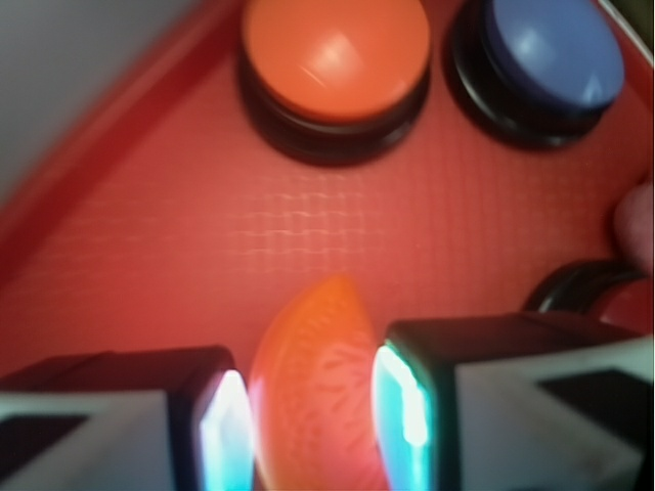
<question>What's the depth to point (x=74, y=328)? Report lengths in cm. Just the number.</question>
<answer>15.0</answer>
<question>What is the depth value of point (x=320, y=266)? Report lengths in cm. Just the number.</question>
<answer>15.6</answer>
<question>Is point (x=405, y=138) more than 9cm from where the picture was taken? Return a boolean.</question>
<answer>true</answer>
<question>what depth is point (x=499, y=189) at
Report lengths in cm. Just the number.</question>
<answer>16.1</answer>
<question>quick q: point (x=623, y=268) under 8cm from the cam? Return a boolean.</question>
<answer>false</answer>
